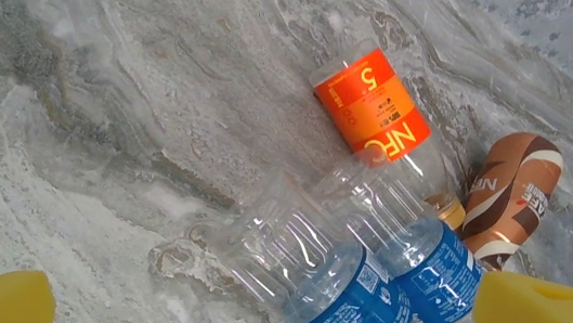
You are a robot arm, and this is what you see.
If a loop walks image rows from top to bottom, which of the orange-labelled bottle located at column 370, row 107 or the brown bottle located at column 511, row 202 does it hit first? the orange-labelled bottle
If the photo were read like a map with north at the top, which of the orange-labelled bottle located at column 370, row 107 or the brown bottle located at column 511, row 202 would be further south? the brown bottle
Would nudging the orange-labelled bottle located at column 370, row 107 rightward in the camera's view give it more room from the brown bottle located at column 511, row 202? no
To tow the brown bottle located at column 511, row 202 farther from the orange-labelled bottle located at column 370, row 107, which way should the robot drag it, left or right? right
